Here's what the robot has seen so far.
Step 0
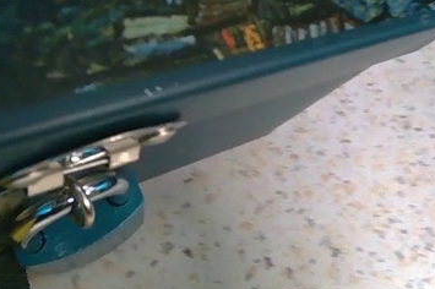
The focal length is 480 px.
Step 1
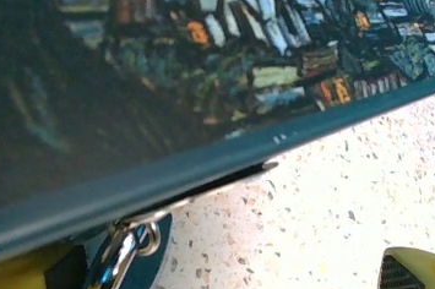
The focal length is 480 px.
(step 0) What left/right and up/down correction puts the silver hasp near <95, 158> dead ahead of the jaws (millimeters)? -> Left by 19 millimetres, then up by 36 millimetres
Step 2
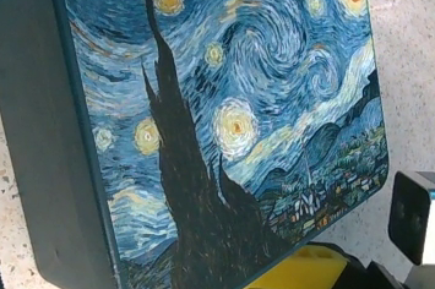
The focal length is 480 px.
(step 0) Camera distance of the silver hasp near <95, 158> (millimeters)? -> 65 millimetres
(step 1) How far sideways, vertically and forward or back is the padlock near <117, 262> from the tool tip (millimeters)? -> Left by 20 millimetres, then up by 7 millimetres, then back by 5 millimetres
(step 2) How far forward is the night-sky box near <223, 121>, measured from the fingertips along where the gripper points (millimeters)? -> 86 millimetres
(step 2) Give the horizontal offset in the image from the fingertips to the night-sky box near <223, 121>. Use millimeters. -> Left by 3 millimetres
